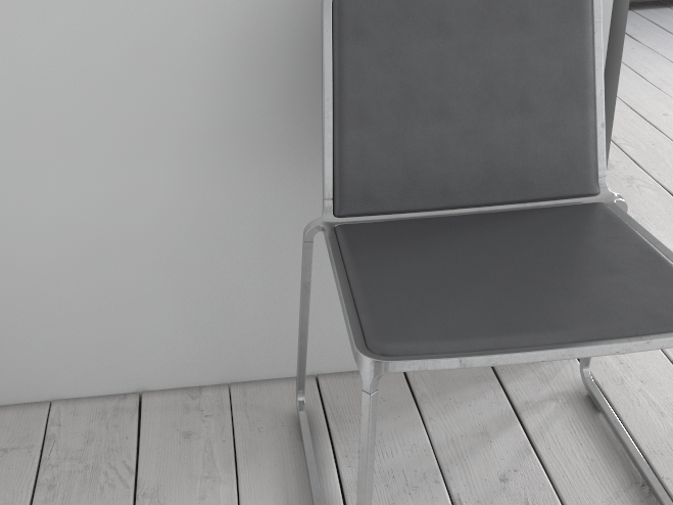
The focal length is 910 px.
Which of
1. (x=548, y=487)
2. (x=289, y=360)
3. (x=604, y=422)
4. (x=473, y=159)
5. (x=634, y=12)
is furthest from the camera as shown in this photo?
(x=634, y=12)

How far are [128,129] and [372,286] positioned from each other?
55cm

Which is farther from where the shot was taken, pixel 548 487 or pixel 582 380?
pixel 582 380

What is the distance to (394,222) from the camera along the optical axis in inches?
54.9

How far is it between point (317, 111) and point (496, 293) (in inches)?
20.3

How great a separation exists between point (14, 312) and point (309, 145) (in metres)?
0.62

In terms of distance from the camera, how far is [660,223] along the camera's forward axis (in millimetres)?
2335

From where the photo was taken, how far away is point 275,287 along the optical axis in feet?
5.54

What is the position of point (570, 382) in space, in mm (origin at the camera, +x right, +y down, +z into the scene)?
(449, 250, 1766)

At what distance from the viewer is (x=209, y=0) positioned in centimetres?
142

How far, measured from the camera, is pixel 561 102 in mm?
1413

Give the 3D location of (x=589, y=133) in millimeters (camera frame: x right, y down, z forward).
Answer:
(393, -185, 1431)

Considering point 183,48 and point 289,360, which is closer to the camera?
point 183,48

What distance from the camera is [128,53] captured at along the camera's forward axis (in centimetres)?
144

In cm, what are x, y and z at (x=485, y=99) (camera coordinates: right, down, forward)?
(23, -23, 140)

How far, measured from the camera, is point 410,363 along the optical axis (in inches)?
41.6

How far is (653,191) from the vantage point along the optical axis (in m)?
2.50

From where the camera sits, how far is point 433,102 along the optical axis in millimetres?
1386

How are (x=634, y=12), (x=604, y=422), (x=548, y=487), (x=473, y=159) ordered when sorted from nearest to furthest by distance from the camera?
(x=473, y=159)
(x=548, y=487)
(x=604, y=422)
(x=634, y=12)

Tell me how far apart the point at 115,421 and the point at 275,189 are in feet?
1.75

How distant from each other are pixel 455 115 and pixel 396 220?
0.18 metres

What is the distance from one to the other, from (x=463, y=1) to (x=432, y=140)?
21 cm

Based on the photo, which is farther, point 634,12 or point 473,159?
point 634,12
